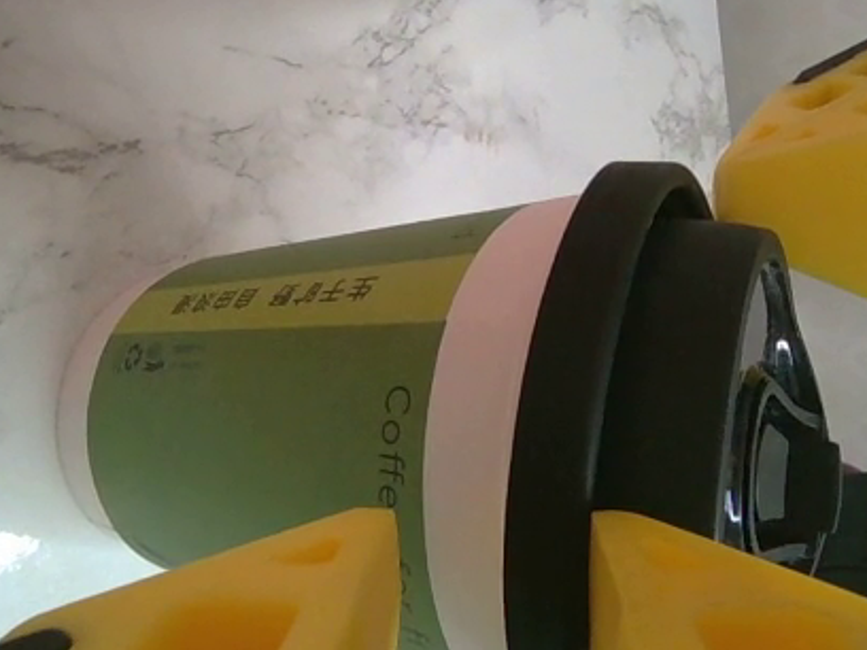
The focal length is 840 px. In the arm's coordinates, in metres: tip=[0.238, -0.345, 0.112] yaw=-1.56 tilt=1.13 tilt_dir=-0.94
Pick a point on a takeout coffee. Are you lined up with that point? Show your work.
Takeout coffee: pixel (296, 394)
Going straight down, the gripper lands at: (492, 552)
Offset right in the picture ≈ 0.005 m (measured parallel to the ground, though from here the point appears left of the landing spot)
Offset up in the picture ≈ 0.016 m
Picture right, in the arm's axes = (cos(yaw), sin(yaw)) = (cos(-1.56), sin(-1.56)) = (0.011, -1.000)
Picture up, in the arm's axes = (-sin(yaw), cos(yaw)) = (1.000, 0.011)
Move = offset right × picture right + offset up × picture up = 0.005 × (0.011, -1.000) + 0.016 × (1.000, 0.011) = (0.016, -0.005) m
New position = tip + move = (0.238, -0.345) + (0.016, -0.005) = (0.254, -0.350) m
Distance to move = √(0.016² + (-0.005)²) = 0.017 m
Lined up (within 0.02 m)? 0.017 < 0.02, so yes
